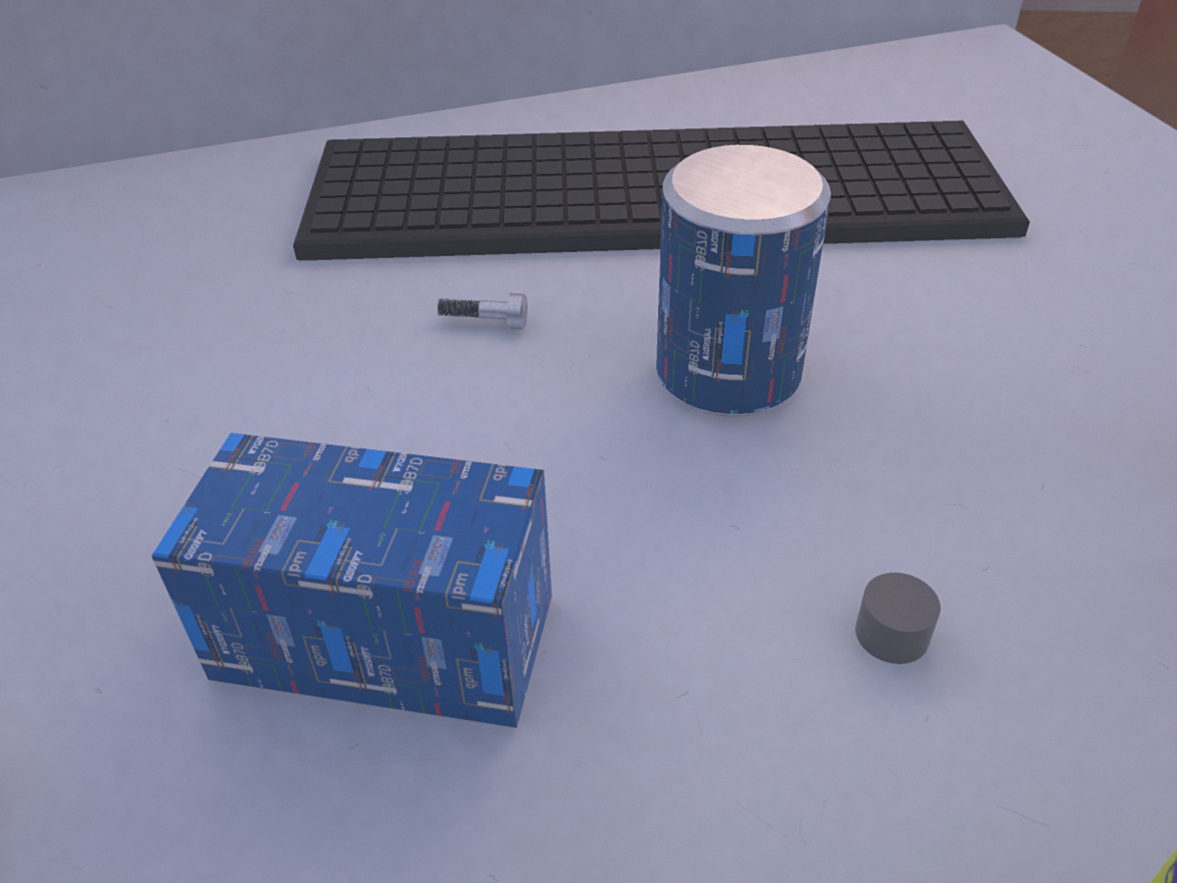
The distance from the camera to pixel column 578, row 653 is 41 centimetres.
The direct distance between the bolt located at column 487, row 309 and the cylinder located at column 896, row 617 works out to 27 centimetres.
Comparing how far the bolt located at column 487, row 309 and the keyboard located at column 625, row 187 are from the camera, the nearer is the bolt.
The cylinder located at column 896, row 617 appears at a camera distance of 39 centimetres.
Measured from the camera, the farther of the box located at column 364, row 576 and pixel column 946, row 217 is pixel column 946, row 217.
